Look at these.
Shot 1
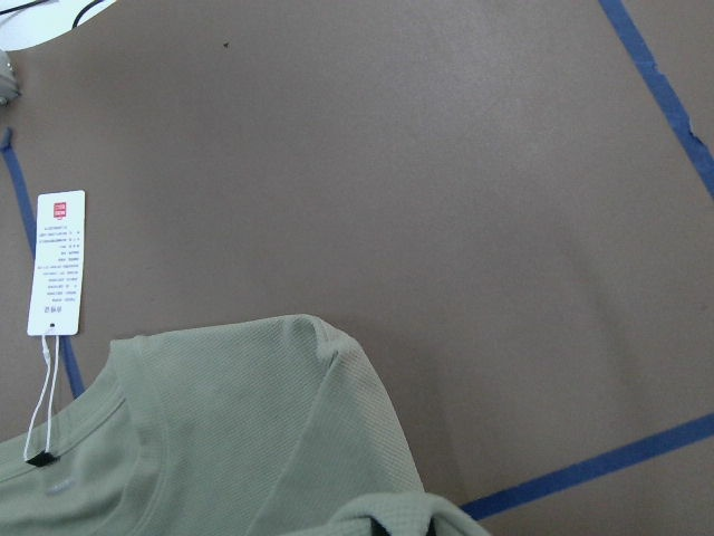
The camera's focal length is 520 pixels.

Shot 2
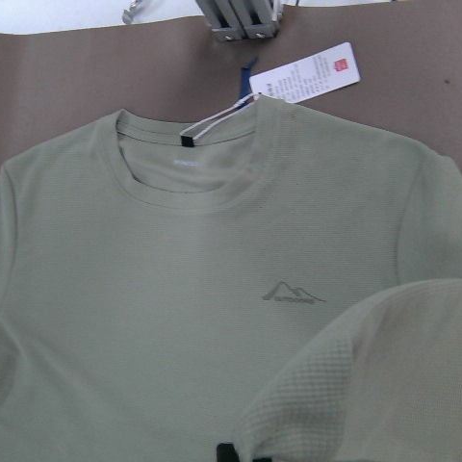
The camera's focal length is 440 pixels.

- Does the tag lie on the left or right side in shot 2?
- Right
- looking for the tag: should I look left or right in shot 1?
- Left
